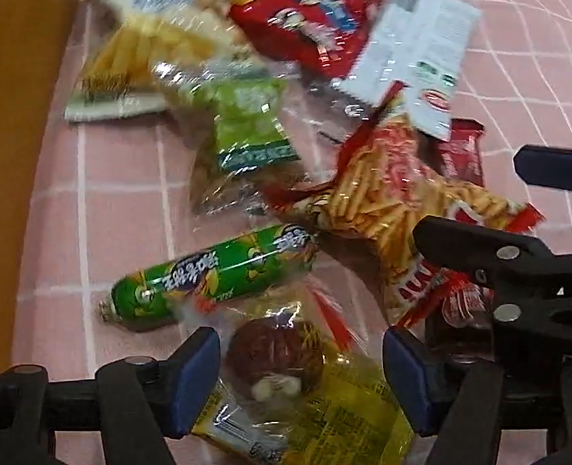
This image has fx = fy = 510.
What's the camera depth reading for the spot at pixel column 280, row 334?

188 millimeters

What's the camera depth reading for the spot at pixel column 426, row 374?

111 millimeters

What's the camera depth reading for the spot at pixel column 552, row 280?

132 millimeters

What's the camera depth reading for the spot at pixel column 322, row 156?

258 millimeters

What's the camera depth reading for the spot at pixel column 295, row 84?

275 millimeters

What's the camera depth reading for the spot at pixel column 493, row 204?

211 millimeters

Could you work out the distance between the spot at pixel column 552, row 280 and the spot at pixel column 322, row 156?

149 millimeters

